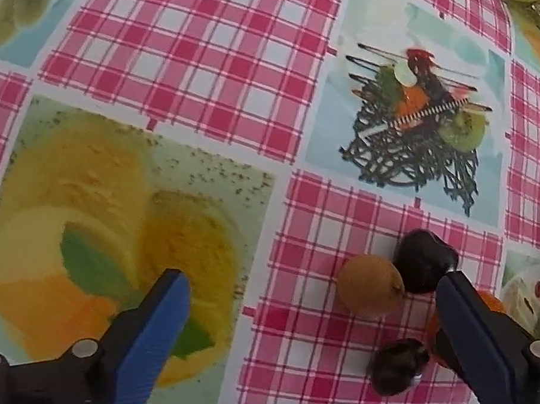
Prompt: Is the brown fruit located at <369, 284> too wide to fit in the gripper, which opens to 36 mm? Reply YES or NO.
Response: NO

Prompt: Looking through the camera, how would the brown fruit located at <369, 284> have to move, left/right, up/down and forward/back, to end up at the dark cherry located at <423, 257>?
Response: right 24 mm, up 7 mm, forward 11 mm

